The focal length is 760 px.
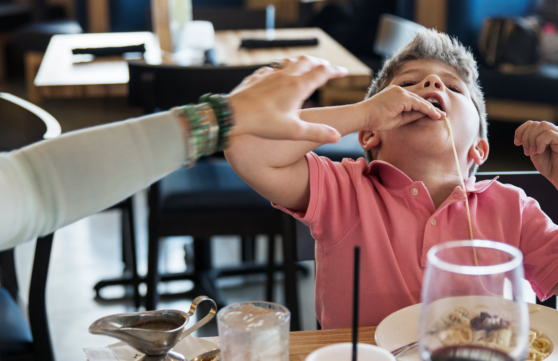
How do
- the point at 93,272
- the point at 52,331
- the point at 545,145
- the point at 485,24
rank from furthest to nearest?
1. the point at 485,24
2. the point at 93,272
3. the point at 52,331
4. the point at 545,145

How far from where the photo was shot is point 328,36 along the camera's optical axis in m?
4.28

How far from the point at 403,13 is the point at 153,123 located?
4406 mm

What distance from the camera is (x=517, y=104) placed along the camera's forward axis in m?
4.79

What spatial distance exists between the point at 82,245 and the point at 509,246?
3.21 meters

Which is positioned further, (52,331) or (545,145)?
(52,331)

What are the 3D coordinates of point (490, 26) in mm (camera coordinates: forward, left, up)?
(4745, -1315, 952)

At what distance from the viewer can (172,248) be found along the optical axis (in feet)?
12.3

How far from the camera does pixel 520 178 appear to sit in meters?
1.50

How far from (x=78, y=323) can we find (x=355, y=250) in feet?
7.73

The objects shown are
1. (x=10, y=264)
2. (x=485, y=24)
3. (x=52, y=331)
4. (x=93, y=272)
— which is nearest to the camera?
(x=10, y=264)

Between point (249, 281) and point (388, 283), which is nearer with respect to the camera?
point (388, 283)

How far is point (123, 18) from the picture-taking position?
623 cm

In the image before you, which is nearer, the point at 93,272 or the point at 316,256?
the point at 316,256

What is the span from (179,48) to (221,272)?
95 centimetres

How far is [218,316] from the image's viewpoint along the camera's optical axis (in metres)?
0.91

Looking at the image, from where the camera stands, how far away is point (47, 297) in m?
3.17

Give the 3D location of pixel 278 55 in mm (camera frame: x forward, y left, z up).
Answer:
(3211, 2, 525)

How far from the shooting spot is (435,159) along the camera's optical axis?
1377 mm

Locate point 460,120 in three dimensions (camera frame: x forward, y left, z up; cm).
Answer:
(139, -33, 11)

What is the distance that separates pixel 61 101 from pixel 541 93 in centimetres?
368

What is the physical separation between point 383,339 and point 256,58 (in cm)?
228

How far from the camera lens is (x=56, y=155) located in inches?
33.6
